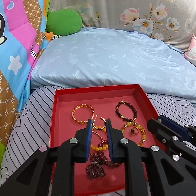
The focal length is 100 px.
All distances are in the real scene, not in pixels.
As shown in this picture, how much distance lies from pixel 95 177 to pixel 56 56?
0.447m

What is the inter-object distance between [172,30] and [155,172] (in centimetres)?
122.8

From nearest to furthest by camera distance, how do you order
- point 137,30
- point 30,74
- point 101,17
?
1. point 30,74
2. point 101,17
3. point 137,30

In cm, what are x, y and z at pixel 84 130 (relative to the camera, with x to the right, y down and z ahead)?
(-1.3, 3.2, 9.5)

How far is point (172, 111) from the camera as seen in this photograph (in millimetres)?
275

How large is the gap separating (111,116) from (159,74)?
29.6 cm

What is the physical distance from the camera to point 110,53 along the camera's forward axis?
1.444 feet

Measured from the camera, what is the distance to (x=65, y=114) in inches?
9.95

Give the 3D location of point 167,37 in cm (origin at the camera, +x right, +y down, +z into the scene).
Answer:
(76.2, -65.3, 75.4)

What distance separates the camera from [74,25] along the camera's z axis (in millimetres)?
668

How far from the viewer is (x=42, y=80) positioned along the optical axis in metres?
0.312

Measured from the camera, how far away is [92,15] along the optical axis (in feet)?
2.332

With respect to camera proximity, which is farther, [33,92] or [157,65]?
[157,65]

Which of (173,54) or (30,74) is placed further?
(173,54)

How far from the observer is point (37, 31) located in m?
0.322

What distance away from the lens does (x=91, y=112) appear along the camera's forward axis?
0.261 meters

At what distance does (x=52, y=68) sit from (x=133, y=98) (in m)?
0.300
